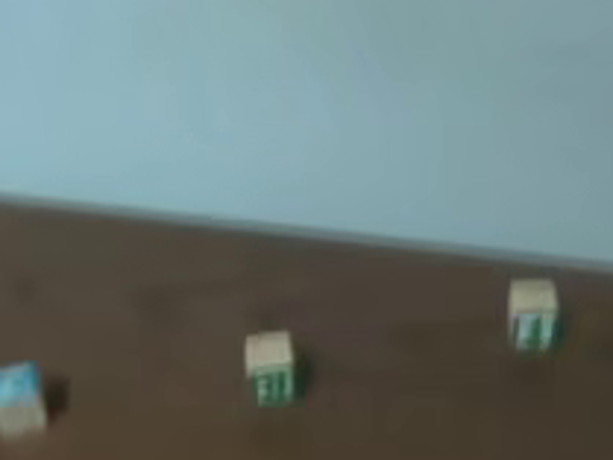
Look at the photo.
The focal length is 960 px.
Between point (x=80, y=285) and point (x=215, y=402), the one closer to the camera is point (x=215, y=402).
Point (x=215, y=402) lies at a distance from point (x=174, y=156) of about 25 cm.
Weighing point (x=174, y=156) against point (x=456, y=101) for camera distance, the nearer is point (x=456, y=101).
